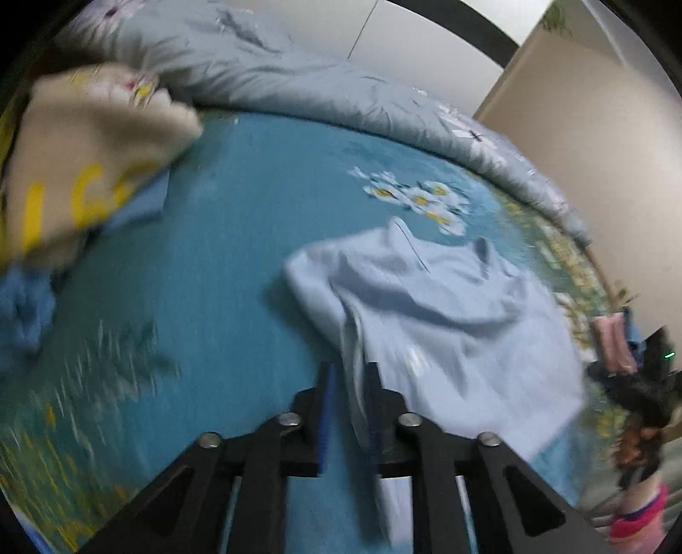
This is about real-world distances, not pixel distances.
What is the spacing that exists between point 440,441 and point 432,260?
231 millimetres

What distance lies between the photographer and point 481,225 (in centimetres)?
39.8

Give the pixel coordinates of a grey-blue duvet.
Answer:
[277,73]

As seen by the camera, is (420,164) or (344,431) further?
(420,164)

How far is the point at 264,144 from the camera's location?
12.00 inches

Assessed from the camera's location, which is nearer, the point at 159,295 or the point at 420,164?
the point at 159,295

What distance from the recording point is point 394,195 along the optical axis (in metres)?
0.343

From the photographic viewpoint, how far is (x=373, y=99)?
1.406ft

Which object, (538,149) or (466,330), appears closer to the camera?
(466,330)

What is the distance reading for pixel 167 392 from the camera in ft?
0.416

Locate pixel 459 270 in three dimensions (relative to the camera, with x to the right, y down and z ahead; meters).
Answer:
(0.128, -0.032, 0.274)

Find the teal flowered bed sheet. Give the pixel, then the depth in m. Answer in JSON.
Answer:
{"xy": [221, 256], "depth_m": 0.194}

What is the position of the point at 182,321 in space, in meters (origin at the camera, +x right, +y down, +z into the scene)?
(-0.112, 0.015, 0.155)

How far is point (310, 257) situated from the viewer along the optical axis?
0.183 metres

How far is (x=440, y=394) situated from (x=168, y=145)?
324 millimetres

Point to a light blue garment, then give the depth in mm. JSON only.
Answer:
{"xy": [447, 307], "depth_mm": 203}

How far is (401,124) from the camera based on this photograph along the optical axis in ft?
1.430

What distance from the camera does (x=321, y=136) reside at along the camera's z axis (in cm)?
37.0

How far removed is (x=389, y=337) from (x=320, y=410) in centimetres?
9.8

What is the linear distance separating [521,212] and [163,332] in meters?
0.766
